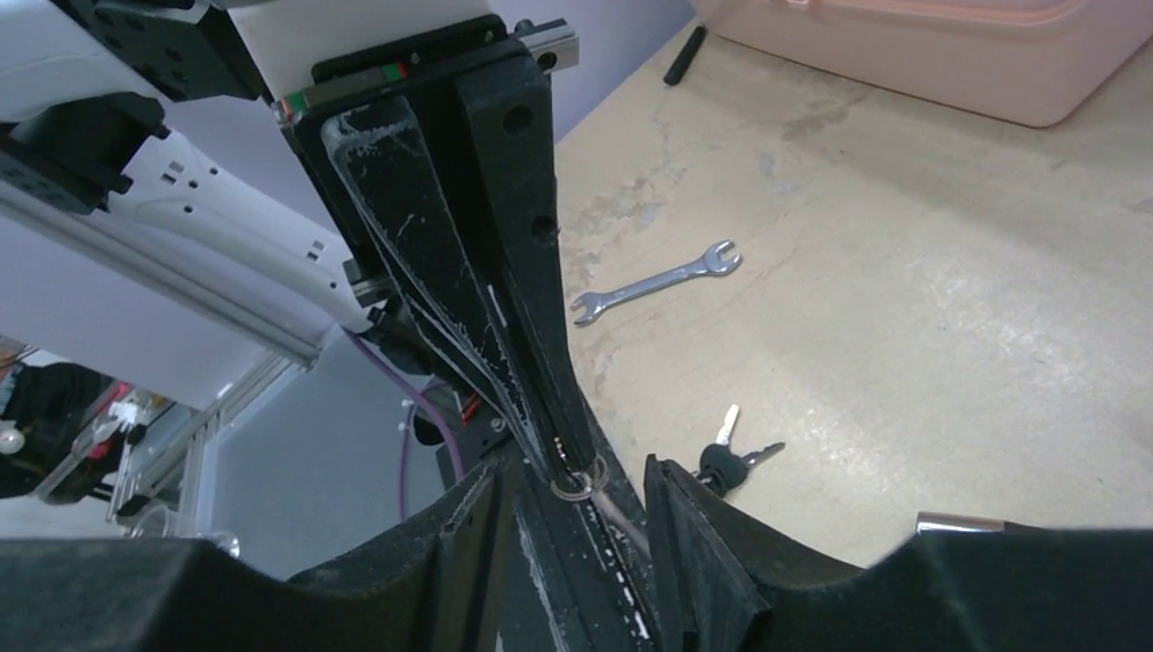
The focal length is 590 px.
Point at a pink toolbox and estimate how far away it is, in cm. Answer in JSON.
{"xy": [1010, 60], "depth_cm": 36.4}
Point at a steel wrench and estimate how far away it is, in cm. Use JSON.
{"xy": [710, 265], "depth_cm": 51.3}
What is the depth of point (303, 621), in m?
0.033
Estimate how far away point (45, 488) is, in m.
1.265
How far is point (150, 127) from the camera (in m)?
0.404
